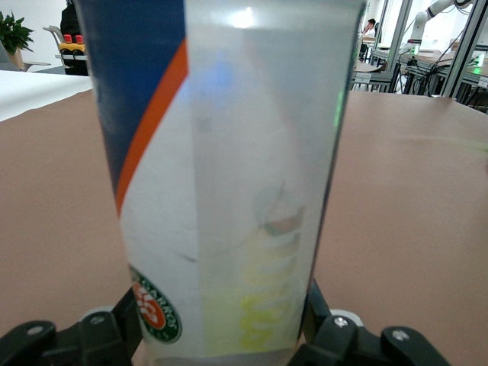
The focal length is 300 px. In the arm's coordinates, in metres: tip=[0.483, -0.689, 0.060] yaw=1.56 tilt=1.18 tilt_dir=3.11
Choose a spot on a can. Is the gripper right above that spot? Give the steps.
Can: at (229, 175)
Going straight down, the gripper lands at: (227, 365)
Gap right in the picture ≈ 0.002 m
Gap up in the picture ≈ -0.054 m (measured in the arm's xy plane; from this camera angle, the point appears above the landing spot)
Picture right, in the arm's axes = (cos(yaw), sin(yaw)) = (cos(1.56), sin(1.56)) = (0.011, 1.000)
Picture up, in the arm's axes = (-sin(yaw), cos(yaw)) = (-1.000, 0.011)
Move = gap right × picture right + gap up × picture up = 0.002 × (0.011, 1.000) + (-0.054) × (-1.000, 0.011) = (0.054, 0.001) m
Goal = tip + move = (0.483, -0.689) + (0.054, 0.001) = (0.537, -0.688) m
Length of the move = √(0.054² + 0.001²) = 0.054 m
Lined up (within 0.02 m)? 0.054 ≥ 0.02, so no
